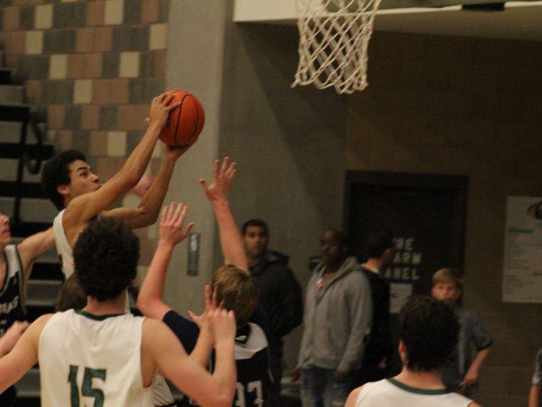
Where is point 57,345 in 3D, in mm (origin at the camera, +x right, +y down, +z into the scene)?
(-609, 405, 5907)

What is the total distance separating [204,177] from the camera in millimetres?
14488

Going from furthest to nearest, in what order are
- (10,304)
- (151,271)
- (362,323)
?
(362,323) > (10,304) > (151,271)

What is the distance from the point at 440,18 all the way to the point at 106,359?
25.0 ft

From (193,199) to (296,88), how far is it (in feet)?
4.17

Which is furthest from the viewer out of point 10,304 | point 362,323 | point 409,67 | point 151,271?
point 409,67

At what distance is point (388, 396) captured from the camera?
5.89 m

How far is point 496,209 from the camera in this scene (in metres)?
16.0

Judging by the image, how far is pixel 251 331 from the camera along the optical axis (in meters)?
7.23

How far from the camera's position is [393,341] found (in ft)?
51.8

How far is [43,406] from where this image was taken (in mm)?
6141

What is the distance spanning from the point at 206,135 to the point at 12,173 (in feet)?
8.67

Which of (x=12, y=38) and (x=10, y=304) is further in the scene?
(x=12, y=38)

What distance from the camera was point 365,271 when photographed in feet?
44.1

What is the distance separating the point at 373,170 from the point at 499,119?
1095 mm

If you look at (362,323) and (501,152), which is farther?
(501,152)

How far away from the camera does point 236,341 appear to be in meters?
7.12

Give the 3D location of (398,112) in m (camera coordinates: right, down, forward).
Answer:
(0.97, -0.69, 15.70)

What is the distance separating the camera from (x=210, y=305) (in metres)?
6.43

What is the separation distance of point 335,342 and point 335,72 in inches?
108

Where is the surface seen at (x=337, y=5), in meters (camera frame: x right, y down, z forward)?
(0.38, -1.13, 11.82)

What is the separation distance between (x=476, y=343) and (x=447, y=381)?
13.1 inches

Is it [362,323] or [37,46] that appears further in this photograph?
[37,46]
